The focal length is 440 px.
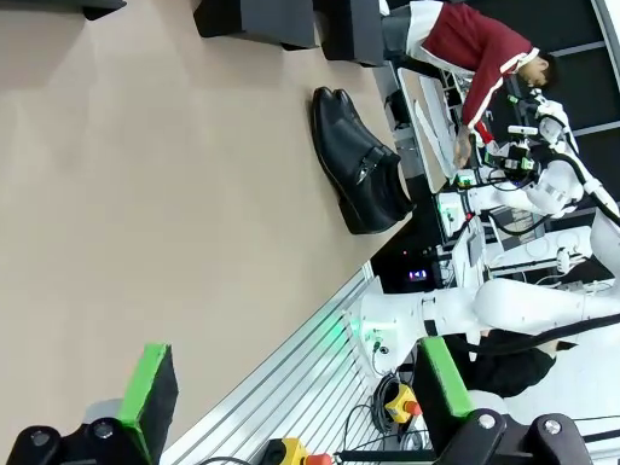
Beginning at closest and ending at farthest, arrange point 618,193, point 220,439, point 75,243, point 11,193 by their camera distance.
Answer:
1. point 11,193
2. point 75,243
3. point 220,439
4. point 618,193

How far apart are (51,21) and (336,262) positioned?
1.786 ft

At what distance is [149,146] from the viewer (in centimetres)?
41.0

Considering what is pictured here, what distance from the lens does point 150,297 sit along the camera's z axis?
14.98 inches

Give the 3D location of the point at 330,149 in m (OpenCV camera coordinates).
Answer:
(0.035, -0.139, 0.724)

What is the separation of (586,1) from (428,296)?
4305 mm

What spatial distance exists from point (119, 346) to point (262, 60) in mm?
474

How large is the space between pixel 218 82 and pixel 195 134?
97 millimetres

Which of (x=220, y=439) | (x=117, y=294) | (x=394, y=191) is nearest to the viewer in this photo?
(x=117, y=294)

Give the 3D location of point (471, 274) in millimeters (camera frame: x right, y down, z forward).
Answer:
(940, 245, 2422)

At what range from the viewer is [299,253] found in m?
0.622

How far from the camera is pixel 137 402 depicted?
0.107 m

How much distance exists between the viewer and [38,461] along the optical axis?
78 millimetres

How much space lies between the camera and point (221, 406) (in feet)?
2.023

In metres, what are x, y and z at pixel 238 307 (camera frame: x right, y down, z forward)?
(-0.080, 0.085, 0.485)

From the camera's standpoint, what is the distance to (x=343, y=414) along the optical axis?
92.4 cm

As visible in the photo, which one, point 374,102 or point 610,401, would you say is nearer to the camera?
point 374,102

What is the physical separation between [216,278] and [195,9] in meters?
0.348

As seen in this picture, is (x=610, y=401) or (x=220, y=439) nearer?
(x=220, y=439)

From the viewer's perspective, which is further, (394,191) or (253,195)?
(394,191)

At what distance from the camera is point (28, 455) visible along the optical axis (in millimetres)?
79

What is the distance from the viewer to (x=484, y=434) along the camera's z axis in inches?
3.70

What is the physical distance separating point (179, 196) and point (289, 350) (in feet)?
1.485
